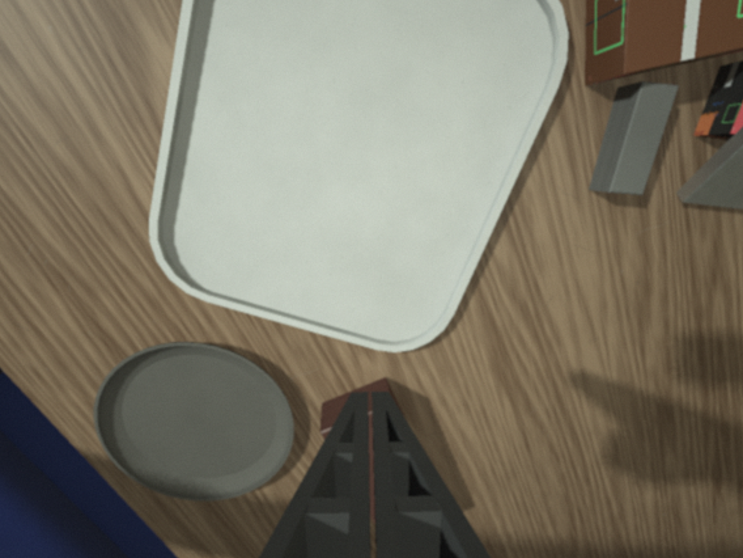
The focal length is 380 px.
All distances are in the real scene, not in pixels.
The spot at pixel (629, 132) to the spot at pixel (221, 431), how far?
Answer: About 36cm.
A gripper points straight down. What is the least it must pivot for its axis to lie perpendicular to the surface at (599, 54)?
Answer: About 90 degrees.
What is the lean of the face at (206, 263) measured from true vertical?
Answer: About 90 degrees.
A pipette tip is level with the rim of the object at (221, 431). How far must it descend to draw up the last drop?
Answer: About 1cm.
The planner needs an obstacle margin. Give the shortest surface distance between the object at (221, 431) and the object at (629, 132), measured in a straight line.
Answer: About 26cm.
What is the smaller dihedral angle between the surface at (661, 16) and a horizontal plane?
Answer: About 0 degrees.
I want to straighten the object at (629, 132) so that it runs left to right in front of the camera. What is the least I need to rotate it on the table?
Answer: About 85 degrees.
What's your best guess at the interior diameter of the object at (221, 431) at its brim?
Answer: About 15cm.
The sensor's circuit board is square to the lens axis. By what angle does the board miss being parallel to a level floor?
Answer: About 18 degrees.
